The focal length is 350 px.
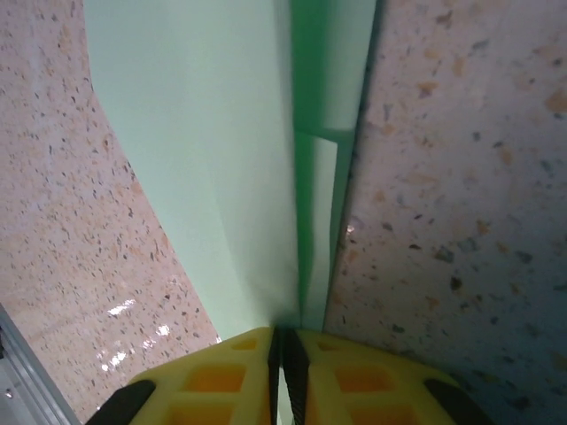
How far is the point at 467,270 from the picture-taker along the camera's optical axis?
6.1cm

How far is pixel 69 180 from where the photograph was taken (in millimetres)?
145

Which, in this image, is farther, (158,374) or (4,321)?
(4,321)

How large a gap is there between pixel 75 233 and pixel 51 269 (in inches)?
1.97

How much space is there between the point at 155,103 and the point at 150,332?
90 mm

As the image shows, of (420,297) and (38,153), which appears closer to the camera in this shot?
(420,297)

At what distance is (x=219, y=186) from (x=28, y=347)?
27.3 cm

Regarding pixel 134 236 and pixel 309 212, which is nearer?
pixel 309 212

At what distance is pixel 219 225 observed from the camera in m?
0.10

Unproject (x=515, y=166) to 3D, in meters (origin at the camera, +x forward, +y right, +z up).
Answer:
(0.053, 0.036, 0.008)

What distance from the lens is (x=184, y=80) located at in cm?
8.9

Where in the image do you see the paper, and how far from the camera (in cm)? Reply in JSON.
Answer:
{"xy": [204, 150], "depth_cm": 9.2}

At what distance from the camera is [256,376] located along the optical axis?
65mm

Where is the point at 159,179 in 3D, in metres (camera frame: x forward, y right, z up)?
(0.107, -0.039, 0.011)

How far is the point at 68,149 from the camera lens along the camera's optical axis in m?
0.14

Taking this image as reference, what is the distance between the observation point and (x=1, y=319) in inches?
11.42

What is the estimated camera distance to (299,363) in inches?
3.02
